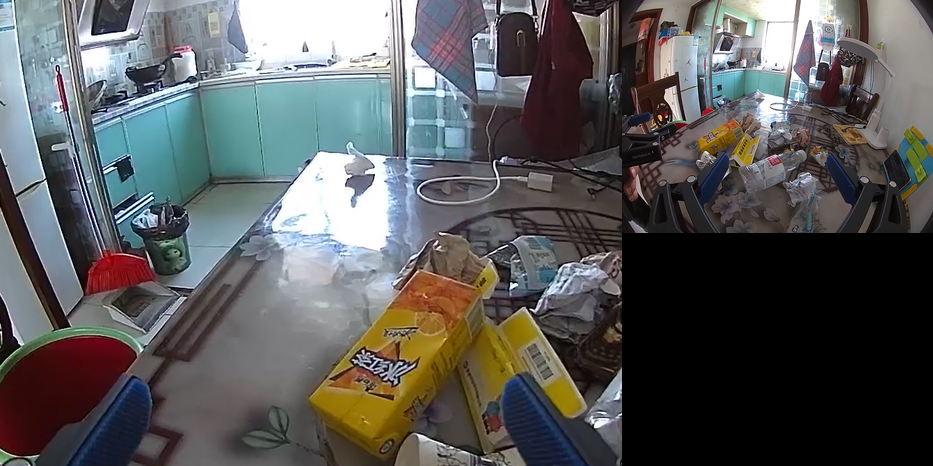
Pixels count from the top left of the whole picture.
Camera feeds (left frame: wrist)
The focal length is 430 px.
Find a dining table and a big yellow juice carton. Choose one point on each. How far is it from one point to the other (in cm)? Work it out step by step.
Dining table: pixel (260, 360), depth ≈ 34.9 cm
Big yellow juice carton: pixel (401, 356), depth ≈ 26.9 cm
Gap in the image plane ≈ 10.7 cm
Depth gap = 34.9 - 26.9 = 8.0 cm
Distance = sqrt(gap in the image plane^2 + depth gap^2) = sqrt(10.7^2 + 8.0^2) = 13.4 cm
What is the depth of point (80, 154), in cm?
151.0
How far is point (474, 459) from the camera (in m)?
0.20
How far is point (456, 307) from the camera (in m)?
0.28
